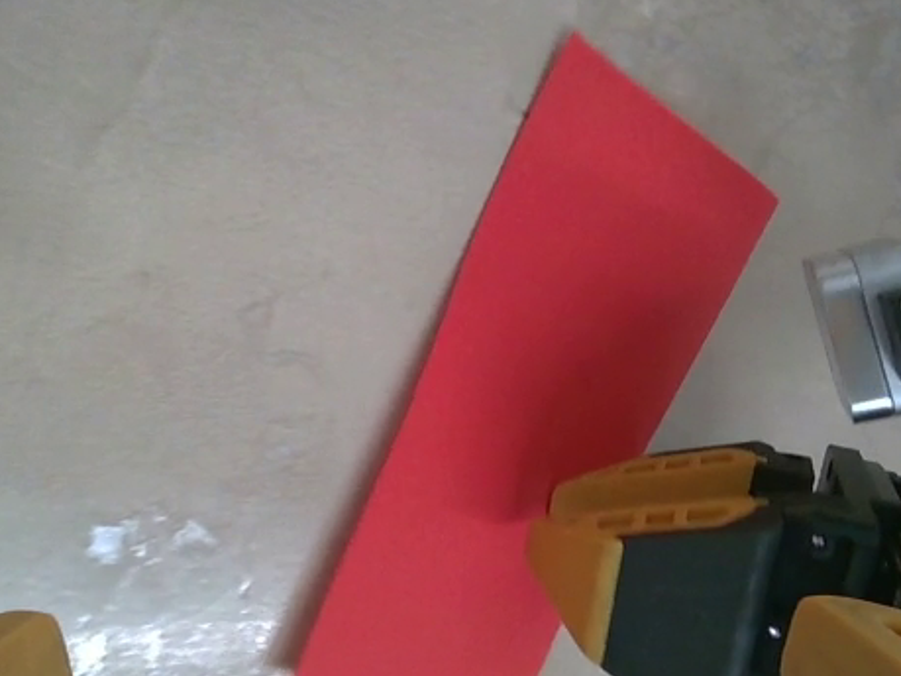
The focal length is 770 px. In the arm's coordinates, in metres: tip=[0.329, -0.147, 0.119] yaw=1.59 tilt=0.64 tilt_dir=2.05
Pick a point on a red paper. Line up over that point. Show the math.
Red paper: at (578, 362)
Going straight down, the gripper lands at: (174, 435)
Error right in the picture ≈ 0.127 m
Error up in the picture ≈ 0.004 m
Picture right, in the arm's axes = (cos(yaw), sin(yaw)) = (cos(1.59), sin(1.59)) = (-0.019, 1.000)
Picture up, in the arm's axes = (-sin(yaw), cos(yaw)) = (-1.000, -0.019)
Move = error right · picture right + error up · picture up = 0.127 · (-0.019, 1.000) + 0.004 · (-1.000, -0.019) = (-0.006, 0.127) m
Goal = tip + move = (0.329, -0.147) + (-0.006, 0.127) = (0.323, -0.020) m
Length of the move = √((-0.006)² + 0.127²) = 0.127 m
Lined up to begin with (within 0.02 m)? 0.127 ≥ 0.02, so no
